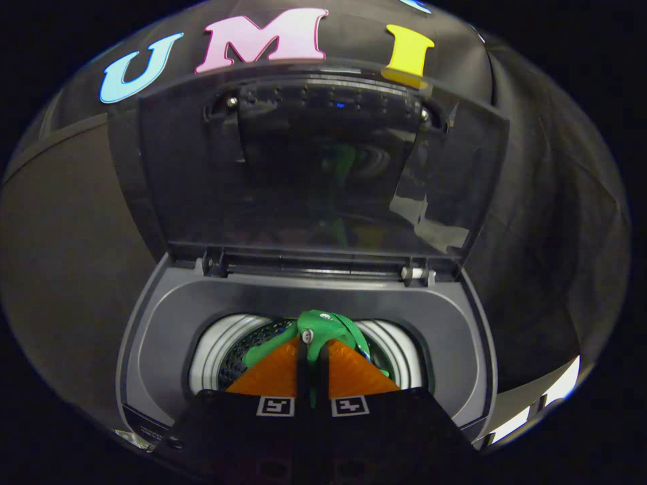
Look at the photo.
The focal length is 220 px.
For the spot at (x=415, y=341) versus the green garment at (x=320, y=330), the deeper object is the spot at (x=415, y=341).
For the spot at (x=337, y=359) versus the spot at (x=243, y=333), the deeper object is the spot at (x=243, y=333).
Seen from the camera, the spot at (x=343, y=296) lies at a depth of 25.6 cm.
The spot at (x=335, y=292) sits 25.1 cm from the camera.
